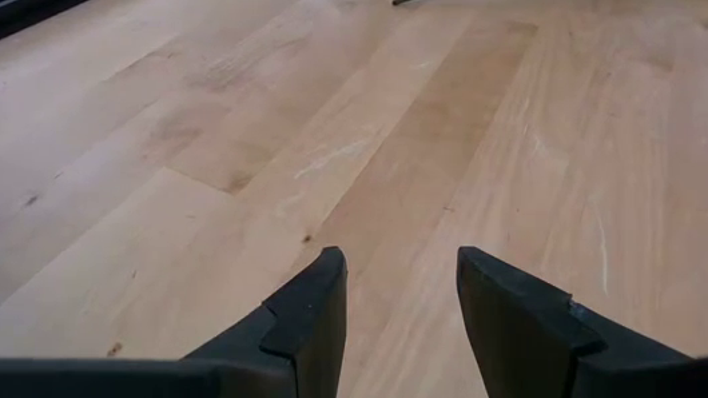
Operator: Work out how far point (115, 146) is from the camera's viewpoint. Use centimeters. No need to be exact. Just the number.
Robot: 24
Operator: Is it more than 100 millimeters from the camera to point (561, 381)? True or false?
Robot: False.
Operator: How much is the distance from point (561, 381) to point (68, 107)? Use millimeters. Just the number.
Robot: 299
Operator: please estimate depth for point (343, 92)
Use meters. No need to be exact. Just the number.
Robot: 0.27
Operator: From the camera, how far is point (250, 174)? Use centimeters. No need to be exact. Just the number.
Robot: 22
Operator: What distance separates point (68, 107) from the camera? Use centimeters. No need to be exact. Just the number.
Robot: 26
